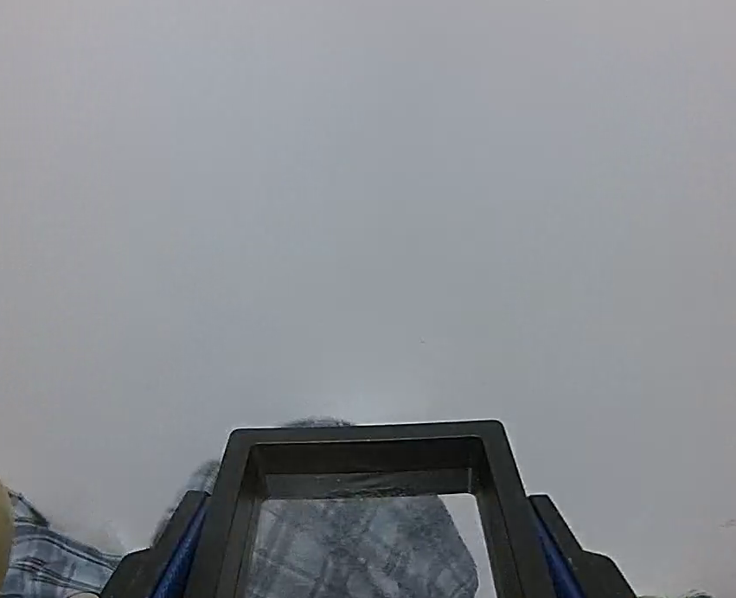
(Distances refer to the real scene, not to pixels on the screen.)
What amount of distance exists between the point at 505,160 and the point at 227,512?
416 millimetres

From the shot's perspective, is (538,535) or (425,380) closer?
(538,535)

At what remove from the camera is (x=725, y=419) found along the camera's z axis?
1.411 feet

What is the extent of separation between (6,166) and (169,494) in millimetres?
432

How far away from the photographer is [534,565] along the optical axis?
85mm

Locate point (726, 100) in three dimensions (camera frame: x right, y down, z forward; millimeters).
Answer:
(350, -208, 414)

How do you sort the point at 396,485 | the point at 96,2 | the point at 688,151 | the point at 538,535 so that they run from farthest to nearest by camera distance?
the point at 96,2 → the point at 688,151 → the point at 396,485 → the point at 538,535

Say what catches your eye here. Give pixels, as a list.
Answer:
- clear pane [365, 564]

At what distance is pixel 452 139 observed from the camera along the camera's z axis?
455 millimetres

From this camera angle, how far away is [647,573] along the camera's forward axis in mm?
444

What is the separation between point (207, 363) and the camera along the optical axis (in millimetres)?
494

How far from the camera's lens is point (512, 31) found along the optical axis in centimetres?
44.1

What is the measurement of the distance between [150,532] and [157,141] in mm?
417

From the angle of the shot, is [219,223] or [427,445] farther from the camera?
[219,223]

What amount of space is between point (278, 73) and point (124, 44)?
190mm

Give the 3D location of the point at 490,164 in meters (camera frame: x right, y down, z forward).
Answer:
(0.107, -0.120, 0.452)

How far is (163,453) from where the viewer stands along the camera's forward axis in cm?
50.4

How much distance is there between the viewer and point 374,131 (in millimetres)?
464
